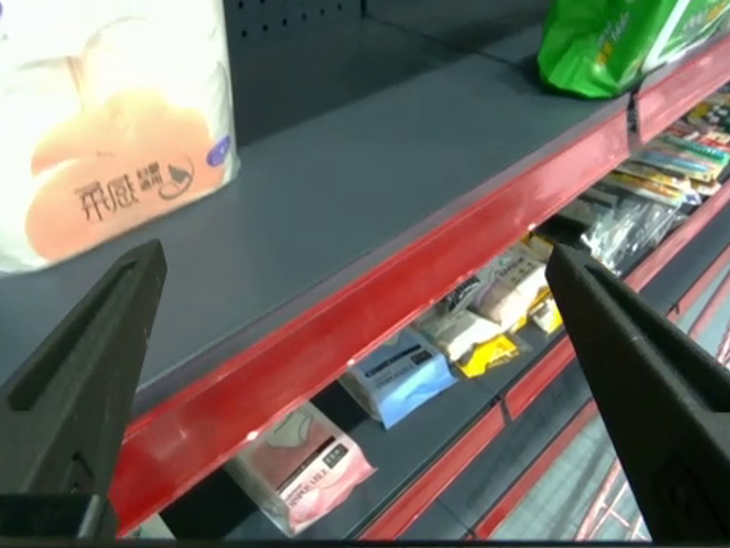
1. Which one is more in the foreground, pixel (572, 137) or pixel (20, 294)?
Pixel (20, 294)
2. I wonder if pixel (505, 463) is further away from the camera than pixel (257, 308). (Y/N)
Y
3. Give a pixel on a shelved pack, and its distance along the optical axis in m.
(64, 122), 0.215 m
